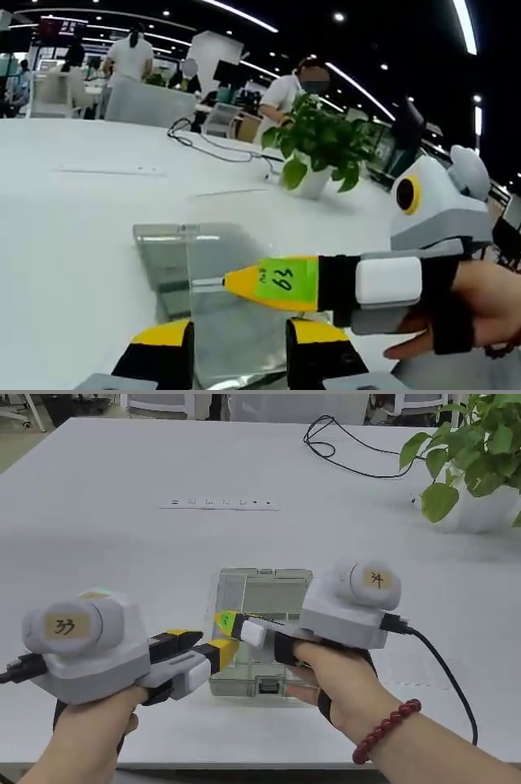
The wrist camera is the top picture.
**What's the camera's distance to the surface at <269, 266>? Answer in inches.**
4.2 inches

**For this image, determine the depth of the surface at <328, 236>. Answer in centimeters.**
53.7 centimeters

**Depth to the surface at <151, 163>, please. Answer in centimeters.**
56.9 centimeters

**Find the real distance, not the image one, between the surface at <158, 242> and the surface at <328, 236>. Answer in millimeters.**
390 millimeters

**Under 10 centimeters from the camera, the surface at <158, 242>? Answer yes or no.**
No

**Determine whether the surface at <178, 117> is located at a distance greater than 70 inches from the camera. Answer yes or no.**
No

